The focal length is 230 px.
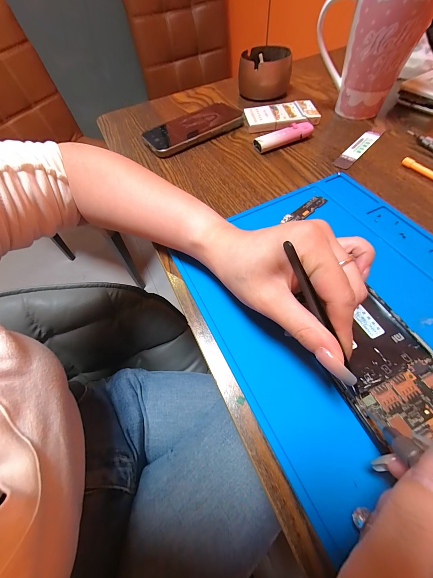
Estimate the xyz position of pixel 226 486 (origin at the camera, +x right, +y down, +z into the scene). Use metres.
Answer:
(0.011, 0.208, 0.247)

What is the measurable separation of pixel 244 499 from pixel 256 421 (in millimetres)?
152

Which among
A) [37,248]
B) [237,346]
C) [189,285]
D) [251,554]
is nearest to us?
[237,346]

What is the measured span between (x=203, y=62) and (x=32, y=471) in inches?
57.09

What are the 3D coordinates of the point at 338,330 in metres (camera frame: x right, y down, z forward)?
(0.069, 0.024, 0.133)

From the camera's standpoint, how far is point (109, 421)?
0.320 m

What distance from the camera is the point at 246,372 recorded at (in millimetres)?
173

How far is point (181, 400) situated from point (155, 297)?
0.730ft

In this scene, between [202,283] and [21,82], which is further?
[21,82]

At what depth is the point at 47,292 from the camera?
1.383ft

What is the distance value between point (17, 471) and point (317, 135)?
48.3 centimetres

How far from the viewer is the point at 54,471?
7.07 inches

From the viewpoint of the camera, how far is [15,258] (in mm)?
1186

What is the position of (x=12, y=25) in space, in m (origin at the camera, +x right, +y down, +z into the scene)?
(-0.644, -0.833, 0.742)

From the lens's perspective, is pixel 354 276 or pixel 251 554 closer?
pixel 354 276

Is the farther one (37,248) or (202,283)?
(37,248)

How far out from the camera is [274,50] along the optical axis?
1.321 ft

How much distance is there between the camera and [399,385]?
15.3 cm

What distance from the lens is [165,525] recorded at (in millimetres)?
249

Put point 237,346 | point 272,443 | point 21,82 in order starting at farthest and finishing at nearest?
point 21,82 > point 237,346 > point 272,443

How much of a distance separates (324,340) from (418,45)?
22.67 inches

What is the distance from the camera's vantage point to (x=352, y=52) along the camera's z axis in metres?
0.303

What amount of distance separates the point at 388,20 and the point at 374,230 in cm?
24.1
